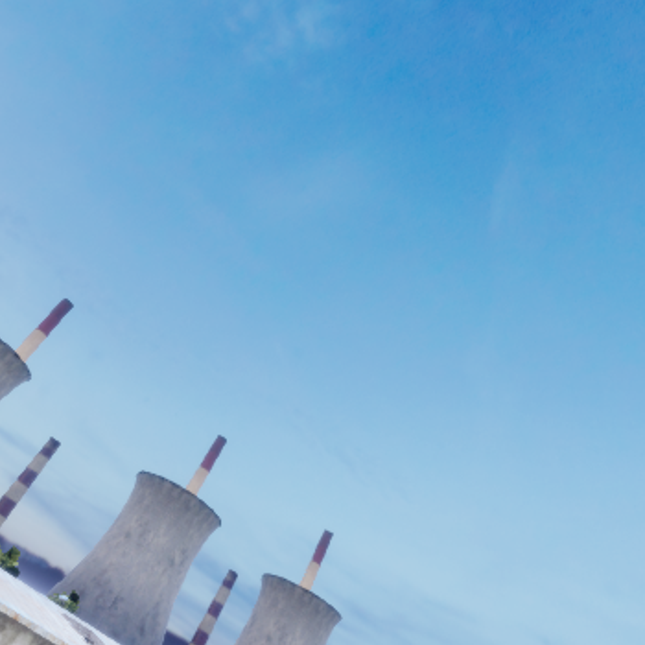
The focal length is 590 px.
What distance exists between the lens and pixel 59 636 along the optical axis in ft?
64.3

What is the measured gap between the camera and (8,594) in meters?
20.6

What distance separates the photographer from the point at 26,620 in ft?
61.0

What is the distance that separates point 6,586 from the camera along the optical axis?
21836 millimetres
